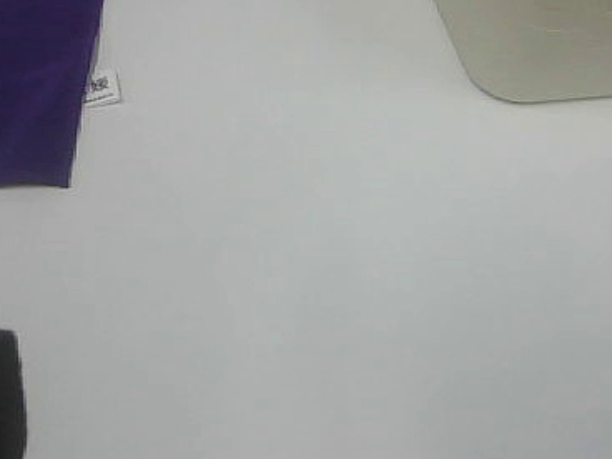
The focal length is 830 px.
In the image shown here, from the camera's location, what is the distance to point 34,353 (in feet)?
1.200

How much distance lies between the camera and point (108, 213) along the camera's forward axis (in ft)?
1.338

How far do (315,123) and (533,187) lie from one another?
12.1 centimetres

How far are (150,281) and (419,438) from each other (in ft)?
0.456

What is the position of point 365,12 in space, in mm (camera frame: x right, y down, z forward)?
(36, -133, 502)

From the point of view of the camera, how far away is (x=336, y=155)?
439mm

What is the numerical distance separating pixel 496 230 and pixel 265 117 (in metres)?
0.137

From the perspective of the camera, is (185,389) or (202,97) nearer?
(185,389)

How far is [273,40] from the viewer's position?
0.483m

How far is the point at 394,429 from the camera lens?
359 mm

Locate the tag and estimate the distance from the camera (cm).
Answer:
(103, 88), 45.1 cm

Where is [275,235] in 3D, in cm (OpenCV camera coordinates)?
(-1.5, 0.3, 40.8)

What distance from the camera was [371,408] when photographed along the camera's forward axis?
1.192ft

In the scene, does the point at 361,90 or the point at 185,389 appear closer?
the point at 185,389

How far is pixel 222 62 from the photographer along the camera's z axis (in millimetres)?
470

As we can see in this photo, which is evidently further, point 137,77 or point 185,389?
point 137,77

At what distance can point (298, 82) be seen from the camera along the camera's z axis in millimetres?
466

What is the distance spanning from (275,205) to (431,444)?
5.40 inches
